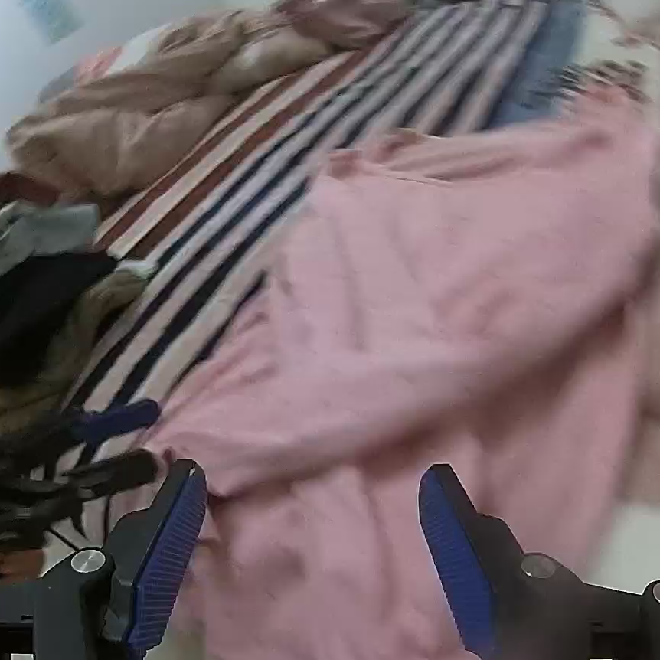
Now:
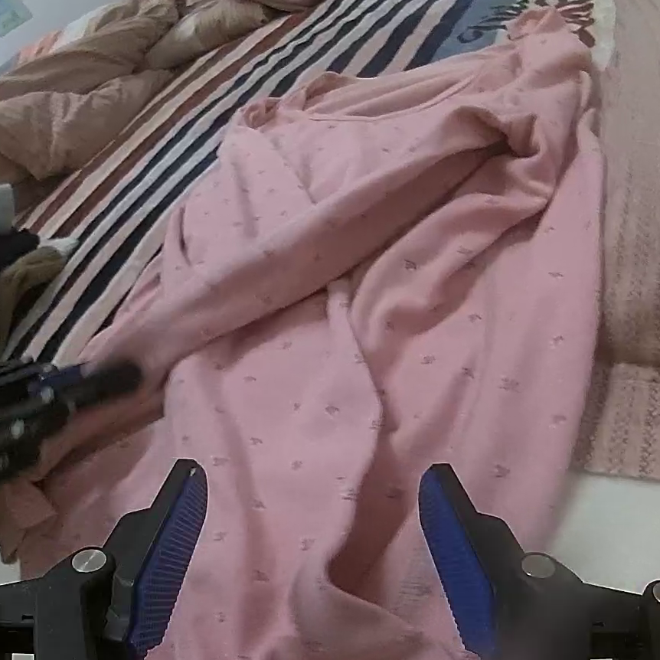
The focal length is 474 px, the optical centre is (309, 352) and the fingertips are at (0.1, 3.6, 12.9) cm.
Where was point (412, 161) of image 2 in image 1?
[491, 233]
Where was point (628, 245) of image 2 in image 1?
out of view
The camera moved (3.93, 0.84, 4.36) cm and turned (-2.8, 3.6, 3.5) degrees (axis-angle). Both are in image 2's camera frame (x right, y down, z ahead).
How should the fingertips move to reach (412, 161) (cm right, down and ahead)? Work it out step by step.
In image 1: (491, 233)
Lens distortion: too large to triangulate
Estimated depth ≈ 21.6 cm
Right of the camera ≈ 5.1 cm
Down from the camera ≈ -9.4 cm
From the fingertips = (right, down, depth) - fingertips = (5.1, -9.4, 21.6) - (0.1, 3.6, 12.9) = (5.0, -13.0, 8.7) cm
Between the fingers? no
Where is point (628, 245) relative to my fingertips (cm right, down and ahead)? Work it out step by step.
In image 1: out of view, so can't triangulate
Estimated depth ≈ 13.8 cm
Right of the camera ≈ 11.4 cm
Down from the camera ≈ -3.8 cm
From the fingertips = (right, down, depth) - fingertips = (11.4, -3.8, 13.8) - (0.1, 3.6, 12.9) = (11.3, -7.4, 0.9) cm
Between the fingers? no
